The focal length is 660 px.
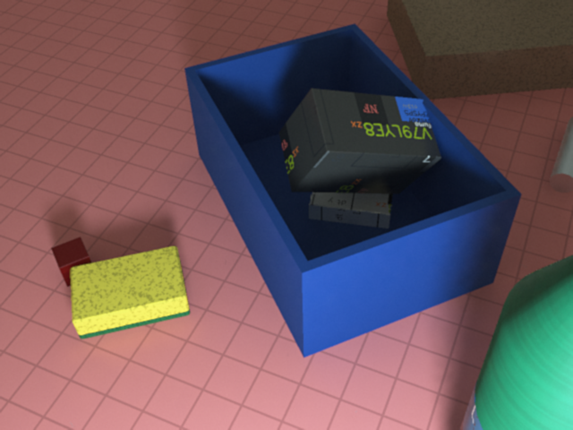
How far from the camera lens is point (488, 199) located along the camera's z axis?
54.7 centimetres

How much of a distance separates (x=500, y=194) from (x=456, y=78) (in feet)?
1.014

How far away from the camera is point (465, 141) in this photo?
1.961 ft

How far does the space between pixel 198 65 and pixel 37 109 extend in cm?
27.6

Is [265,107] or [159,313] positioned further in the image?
[265,107]

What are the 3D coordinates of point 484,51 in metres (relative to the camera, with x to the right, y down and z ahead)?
(0.238, -0.196, 0.794)

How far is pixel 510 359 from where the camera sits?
32.1cm

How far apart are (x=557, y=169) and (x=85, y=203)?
0.513m

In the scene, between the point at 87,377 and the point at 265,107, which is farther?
the point at 265,107

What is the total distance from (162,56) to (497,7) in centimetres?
45.4

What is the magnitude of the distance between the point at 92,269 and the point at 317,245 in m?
0.221

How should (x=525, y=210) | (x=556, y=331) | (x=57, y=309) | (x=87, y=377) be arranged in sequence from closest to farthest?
(x=556, y=331), (x=87, y=377), (x=57, y=309), (x=525, y=210)

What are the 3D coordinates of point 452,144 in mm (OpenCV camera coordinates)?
(153, -65, 611)

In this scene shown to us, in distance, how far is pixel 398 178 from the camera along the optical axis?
643 mm

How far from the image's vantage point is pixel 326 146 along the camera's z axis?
1.855ft

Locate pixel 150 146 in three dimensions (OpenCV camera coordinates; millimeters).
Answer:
(-162, -82, 792)

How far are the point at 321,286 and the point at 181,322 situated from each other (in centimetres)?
16.3

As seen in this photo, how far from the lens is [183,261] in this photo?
2.191ft

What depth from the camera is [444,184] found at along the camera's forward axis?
64.9cm

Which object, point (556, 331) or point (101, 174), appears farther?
point (101, 174)

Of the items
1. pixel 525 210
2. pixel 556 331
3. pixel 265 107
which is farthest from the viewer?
pixel 265 107

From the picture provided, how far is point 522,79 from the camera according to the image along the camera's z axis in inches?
32.62

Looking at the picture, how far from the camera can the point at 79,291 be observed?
0.610 m
